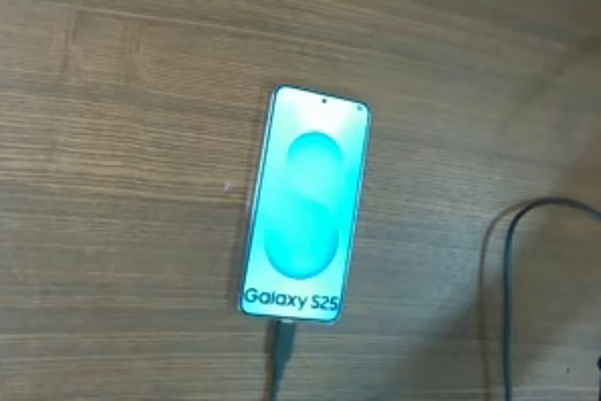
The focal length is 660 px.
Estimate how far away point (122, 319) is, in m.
0.379
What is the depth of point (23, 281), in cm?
35.9
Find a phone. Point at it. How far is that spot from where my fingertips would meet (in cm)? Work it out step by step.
Where the fingertips would meet: pixel (303, 357), depth ≈ 9.5 cm
Phone: pixel (319, 123), depth ≈ 42.5 cm
Forward = object depth - fingertip depth = 42.5 - 9.5 = 33.0 cm
Right of the fingertips ≈ 0.7 cm
Down from the fingertips ≈ -3.6 cm
Total distance = √(forward² + right² + down²) = √(33.0² + 0.7² + (-3.6)²) = 33.2 cm
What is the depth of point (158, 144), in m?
0.392
